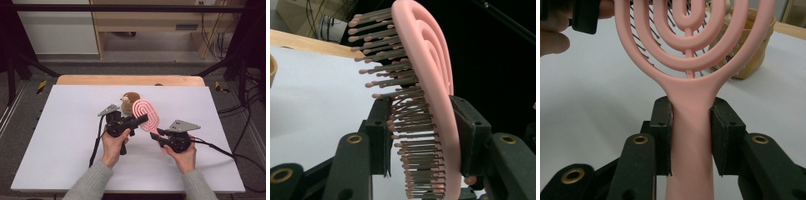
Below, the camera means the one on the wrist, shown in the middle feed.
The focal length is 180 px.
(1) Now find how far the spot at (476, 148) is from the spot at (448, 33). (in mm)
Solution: 1185
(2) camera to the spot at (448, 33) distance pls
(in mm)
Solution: 1146
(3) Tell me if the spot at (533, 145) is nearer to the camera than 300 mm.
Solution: yep
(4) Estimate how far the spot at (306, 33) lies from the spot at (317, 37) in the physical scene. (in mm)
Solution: 124
